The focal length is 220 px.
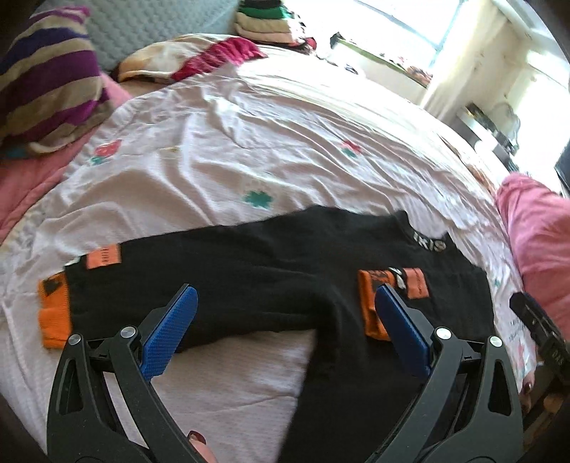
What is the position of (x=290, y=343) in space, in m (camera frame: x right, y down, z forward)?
(0.005, 0.107, 0.181)

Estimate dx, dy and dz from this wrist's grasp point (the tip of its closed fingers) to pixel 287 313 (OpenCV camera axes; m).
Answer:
(0.002, 0.040, 0.049)

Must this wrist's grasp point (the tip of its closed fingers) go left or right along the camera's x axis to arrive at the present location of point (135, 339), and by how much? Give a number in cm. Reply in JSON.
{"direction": "left", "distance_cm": 5.3}

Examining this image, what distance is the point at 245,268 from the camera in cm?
21.8

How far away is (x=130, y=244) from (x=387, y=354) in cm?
30.3

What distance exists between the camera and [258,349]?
171mm

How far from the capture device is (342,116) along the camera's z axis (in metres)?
0.524

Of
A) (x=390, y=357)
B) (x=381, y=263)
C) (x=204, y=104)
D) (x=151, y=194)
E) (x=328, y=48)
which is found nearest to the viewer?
(x=390, y=357)

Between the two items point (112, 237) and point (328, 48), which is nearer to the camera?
point (112, 237)

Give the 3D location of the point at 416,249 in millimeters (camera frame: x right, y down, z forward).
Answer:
(217, 37, 314)

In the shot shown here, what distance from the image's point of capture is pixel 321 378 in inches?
6.19

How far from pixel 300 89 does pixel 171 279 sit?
689 millimetres

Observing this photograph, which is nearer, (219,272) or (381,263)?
(219,272)

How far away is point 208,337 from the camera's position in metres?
0.151

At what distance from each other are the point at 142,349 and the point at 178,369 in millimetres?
121

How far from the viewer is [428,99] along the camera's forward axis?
6.430 feet

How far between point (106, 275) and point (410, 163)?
664 millimetres

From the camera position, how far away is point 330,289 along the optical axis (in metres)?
0.206

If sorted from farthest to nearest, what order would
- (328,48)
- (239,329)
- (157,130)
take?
1. (328,48)
2. (157,130)
3. (239,329)

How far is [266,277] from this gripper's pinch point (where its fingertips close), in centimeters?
8.4

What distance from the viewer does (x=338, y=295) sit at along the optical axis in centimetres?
20.4

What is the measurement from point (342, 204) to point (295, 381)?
25.6 centimetres

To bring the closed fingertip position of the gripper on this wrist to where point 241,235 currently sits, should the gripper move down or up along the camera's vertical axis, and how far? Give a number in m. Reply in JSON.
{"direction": "up", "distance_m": 0.026}

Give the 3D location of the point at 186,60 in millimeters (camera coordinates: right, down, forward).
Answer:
(-296, -503, 468)

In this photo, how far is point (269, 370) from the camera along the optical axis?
0.162 metres

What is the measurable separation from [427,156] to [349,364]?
69.0 cm

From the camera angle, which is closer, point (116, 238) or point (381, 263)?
point (116, 238)
